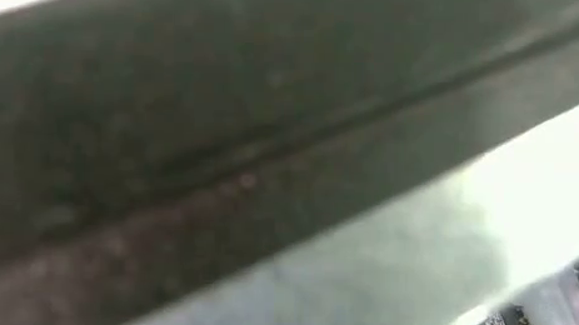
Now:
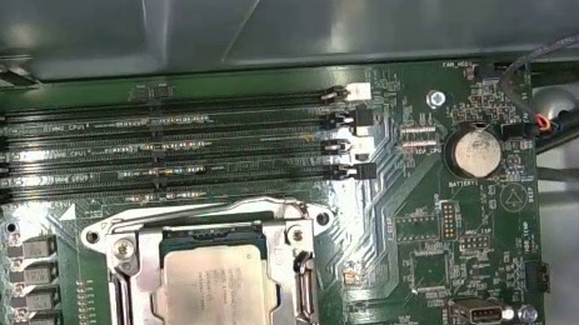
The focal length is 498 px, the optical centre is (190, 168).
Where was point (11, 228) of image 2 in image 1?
out of view
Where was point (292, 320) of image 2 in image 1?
out of view
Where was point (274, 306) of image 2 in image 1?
out of view
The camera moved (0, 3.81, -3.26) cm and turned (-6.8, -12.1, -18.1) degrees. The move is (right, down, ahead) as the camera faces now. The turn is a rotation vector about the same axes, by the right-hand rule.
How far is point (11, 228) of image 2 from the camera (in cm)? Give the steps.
In image 1: out of view, so can't triangulate
Estimated depth ≈ 19.7 cm
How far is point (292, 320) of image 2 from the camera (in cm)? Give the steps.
In image 1: out of view, so can't triangulate
Estimated depth ≈ 19.8 cm
